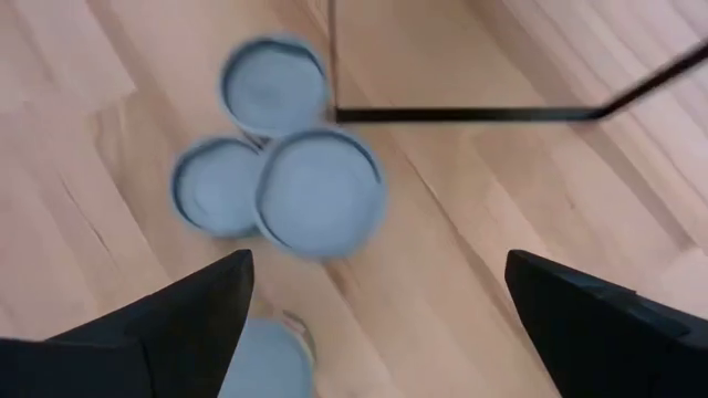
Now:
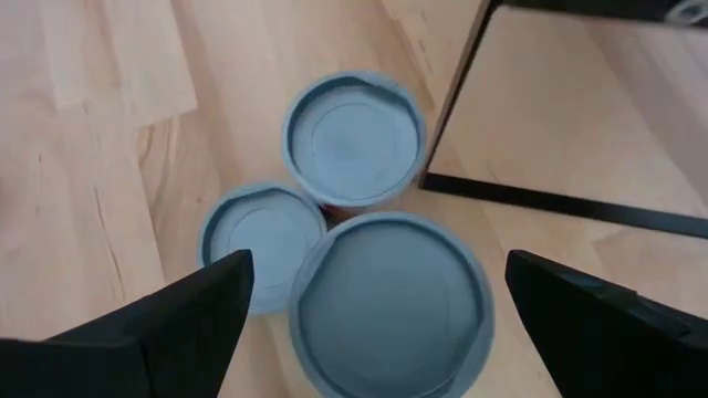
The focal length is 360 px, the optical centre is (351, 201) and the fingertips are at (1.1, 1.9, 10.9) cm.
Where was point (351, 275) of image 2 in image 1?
[289, 177]
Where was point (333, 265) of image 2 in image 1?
[274, 175]
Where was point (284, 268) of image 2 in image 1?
[241, 196]
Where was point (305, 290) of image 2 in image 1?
[258, 196]
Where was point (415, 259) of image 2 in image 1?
[332, 157]
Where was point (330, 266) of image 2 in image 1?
[272, 177]
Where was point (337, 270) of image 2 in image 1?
[278, 177]
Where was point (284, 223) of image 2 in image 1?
[235, 165]
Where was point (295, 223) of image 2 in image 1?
[243, 163]
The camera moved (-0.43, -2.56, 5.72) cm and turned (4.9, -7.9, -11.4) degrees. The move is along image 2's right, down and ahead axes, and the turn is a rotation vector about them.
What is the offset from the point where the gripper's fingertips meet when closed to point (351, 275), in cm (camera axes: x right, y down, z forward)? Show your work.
Match in image 1: (289, 177)
Lens distortion: small
Without the rotation = (289, 177) rotated by (-4.9, 7.9, 11.4) degrees = (342, 201)
Disparity in y = 201 - 275 = -74 px
Pixels from centre = 201 - 201 = 0 px
Depth = (focal length × move down - pixels from centre × move ahead) / disparity = (360 × (-2.56) - 0 × 5.72) / (-74) = (-921.6 - 0) / (-74) = -921.6 / (-74) = 12.5 cm
Right of the camera = (x - centre x) × depth / focal length = (351 - 351) × 12.5 / 360 = 0.0 cm
Down from the camera = (y - centre y) × depth / focal length = (275 - 201) × 12.5 / 360 = 2.6 cm
Offset = (right, down, depth) - fingertips = (0.0, 2.6, 12.5) - (1.1, 1.9, 10.9) = (-1.1, 0.7, 1.6) cm
Would the fingertips close on that exact spot? maybe
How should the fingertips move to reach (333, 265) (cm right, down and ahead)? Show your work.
Match in image 1: (274, 175)
Lens distortion: small
Without the rotation = (274, 175) rotated by (-4.9, 7.9, 11.4) degrees = (328, 196)
Disparity in y = 196 - 265 = -69 px
Pixels from centre = 196 - 201 = -5 px
Depth = (focal length × move down - pixels from centre × move ahead) / disparity = (360 × (-2.56) - (-5) × 5.72) / (-69) = (-921.6 - (-28.6)) / (-69) = -893 / (-69) = 12.9 cm
Right of the camera = (x - centre x) × depth / focal length = (333 - 351) × 12.9 / 360 = -0.6 cm
Down from the camera = (y - centre y) × depth / focal length = (265 - 201) × 12.9 / 360 = 2.3 cm
Offset = (right, down, depth) - fingertips = (-0.6, 2.3, 12.9) - (1.1, 1.9, 10.9) = (-1.7, 0.4, 2.0) cm
Would the fingertips close on that exact spot? no
